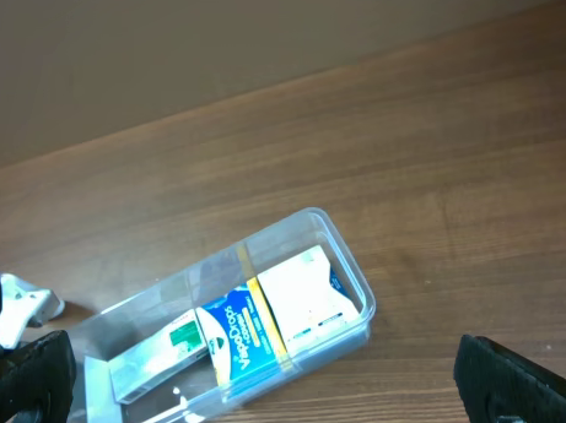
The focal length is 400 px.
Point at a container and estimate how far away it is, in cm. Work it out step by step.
Location: (129, 315)
Endpoints: (176, 272), (242, 404)
Size in the image = sqrt((242 - 176)^2 + (404 - 272)^2) = 148 px
True size: about 15.4 cm
Depth = focal length * true size / size in the image = 400 * 15.4 / 148 = 41.6 cm
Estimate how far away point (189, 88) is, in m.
0.700
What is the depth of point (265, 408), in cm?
41.3
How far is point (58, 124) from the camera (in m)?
0.754
